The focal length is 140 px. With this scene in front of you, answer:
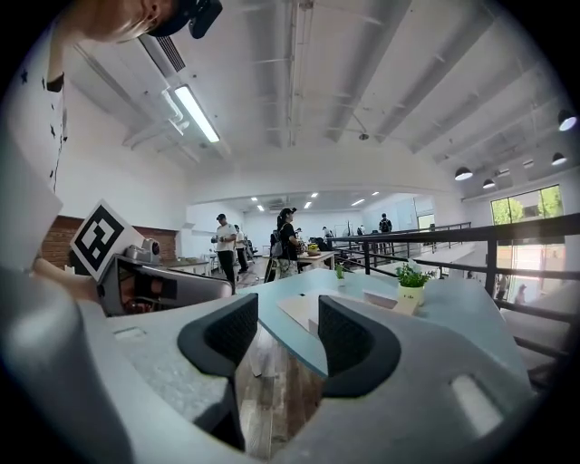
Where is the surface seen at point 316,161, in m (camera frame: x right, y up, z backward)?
(0.727, 1.737, -3.278)

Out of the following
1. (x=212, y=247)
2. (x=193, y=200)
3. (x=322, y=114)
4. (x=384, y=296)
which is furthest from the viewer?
(x=212, y=247)

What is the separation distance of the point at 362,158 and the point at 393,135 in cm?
124.5

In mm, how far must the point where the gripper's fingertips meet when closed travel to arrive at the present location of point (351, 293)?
695

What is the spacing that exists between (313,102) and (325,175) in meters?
1.676

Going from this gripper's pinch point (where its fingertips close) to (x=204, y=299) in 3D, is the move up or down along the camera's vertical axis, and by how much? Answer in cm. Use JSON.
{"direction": "down", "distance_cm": 2.2}

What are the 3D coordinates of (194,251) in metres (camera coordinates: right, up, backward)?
(-2.741, -0.657, -3.493)

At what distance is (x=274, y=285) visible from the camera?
0.880 m

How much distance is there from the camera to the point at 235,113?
2095 mm

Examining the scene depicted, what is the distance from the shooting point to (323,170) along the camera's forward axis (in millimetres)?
3256

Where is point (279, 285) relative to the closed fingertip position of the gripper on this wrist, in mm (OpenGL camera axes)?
(-53, -329, -766)

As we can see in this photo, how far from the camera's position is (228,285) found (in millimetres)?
151

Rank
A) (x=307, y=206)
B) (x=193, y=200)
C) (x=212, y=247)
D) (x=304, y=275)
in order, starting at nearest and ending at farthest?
(x=304, y=275)
(x=193, y=200)
(x=212, y=247)
(x=307, y=206)

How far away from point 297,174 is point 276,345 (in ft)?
10.952

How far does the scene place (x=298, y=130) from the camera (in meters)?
2.707

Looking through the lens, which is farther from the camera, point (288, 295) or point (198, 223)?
point (198, 223)

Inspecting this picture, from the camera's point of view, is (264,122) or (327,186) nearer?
(264,122)

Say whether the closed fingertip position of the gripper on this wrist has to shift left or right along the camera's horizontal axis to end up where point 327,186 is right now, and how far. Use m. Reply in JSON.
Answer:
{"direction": "right", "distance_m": 0.971}

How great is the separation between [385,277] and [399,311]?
53.9 centimetres

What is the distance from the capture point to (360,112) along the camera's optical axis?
7.735 feet

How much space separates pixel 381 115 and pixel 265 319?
4.322 metres

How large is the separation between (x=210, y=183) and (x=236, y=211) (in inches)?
117.41

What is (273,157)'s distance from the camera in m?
3.282

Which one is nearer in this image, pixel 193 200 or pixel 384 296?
pixel 384 296

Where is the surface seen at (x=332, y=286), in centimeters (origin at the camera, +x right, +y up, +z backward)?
(26.3, -35.0, -76.8)

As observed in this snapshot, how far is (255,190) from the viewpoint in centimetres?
317.8

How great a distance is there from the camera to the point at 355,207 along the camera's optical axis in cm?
554.8
